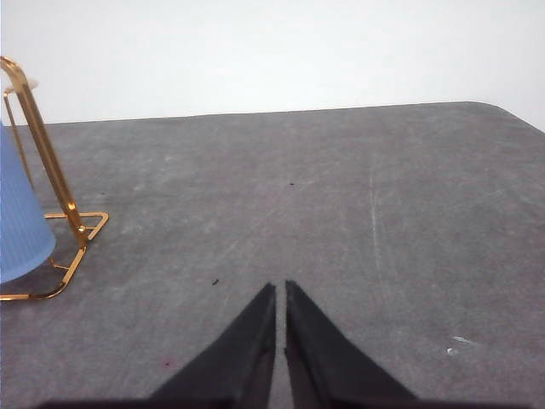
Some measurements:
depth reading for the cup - 10.7 in
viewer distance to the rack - 12.2 in
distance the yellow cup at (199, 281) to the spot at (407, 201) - Not in this picture
